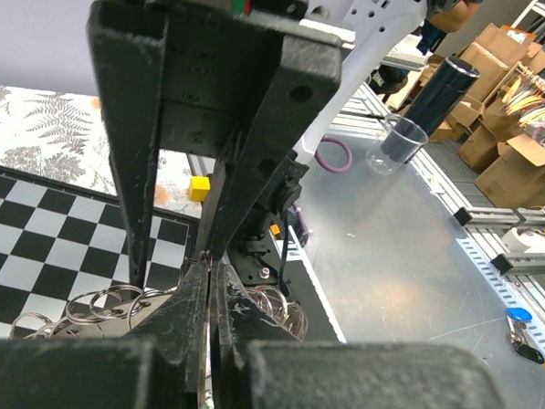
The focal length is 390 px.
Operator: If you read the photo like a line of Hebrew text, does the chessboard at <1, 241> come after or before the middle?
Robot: After
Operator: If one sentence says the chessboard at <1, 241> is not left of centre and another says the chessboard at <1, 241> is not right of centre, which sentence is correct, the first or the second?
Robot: The second
